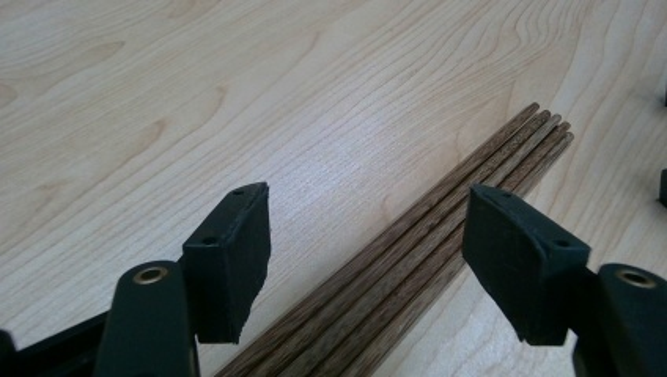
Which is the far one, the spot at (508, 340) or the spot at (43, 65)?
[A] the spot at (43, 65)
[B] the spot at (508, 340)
[A] the spot at (43, 65)
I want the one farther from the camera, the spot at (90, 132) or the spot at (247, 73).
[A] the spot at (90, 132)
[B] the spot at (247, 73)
[B] the spot at (247, 73)
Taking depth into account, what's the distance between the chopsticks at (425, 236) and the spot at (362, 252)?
2.7 centimetres
